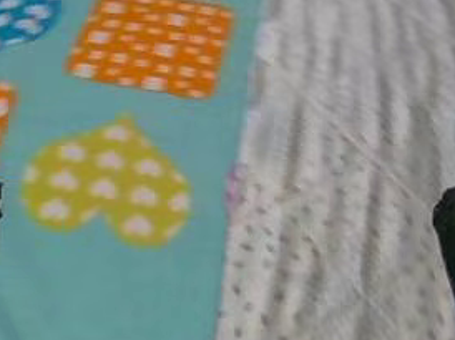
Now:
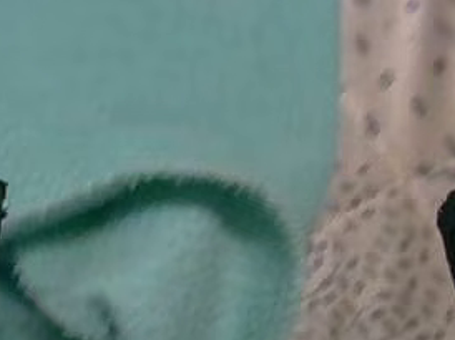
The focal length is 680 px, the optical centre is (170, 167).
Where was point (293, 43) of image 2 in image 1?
[196, 294]
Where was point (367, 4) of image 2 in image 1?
[241, 266]
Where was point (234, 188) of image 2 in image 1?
out of view
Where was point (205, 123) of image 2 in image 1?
[150, 339]
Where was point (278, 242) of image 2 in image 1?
out of view
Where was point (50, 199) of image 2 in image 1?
out of view
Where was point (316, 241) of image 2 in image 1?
out of view
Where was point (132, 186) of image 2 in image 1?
out of view
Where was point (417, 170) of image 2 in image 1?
out of view
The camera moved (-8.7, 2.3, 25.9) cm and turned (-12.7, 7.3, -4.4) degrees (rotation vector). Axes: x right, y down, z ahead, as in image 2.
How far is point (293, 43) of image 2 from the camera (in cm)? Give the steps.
Same point in image 1: (196, 294)
Lens distortion: small
Corrected for the turn = (196, 294) rotated by (12.7, -7.3, 4.4) degrees = (105, 140)
Disparity in x = 105 - 293 = -188 px
Pixels from centre = 105 - 170 = -65 px
Depth = (focal length * move right - pixels from centre * move ahead) / disparity = (680 * (-8.7) - (-65) * 25.9) / (-188) = (-5916 - (-1683.5)) / (-188) = -4232.5 / (-188) = 22.5 cm
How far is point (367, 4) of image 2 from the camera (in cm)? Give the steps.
Same point in image 1: (241, 266)
Lens distortion: small
Corrected for the turn = (241, 266) rotated by (12.7, -7.3, 4.4) degrees = (152, 116)
Disparity in x = 152 - 367 = -215 px
Pixels from centre = 152 - 170 = -18 px
Depth = (focal length * move right - pixels from centre * move ahead) / disparity = (680 * (-8.7) - (-18) * 25.9) / (-215) = (-5916 - (-466.2)) / (-215) = -5449.8 / (-215) = 25.3 cm
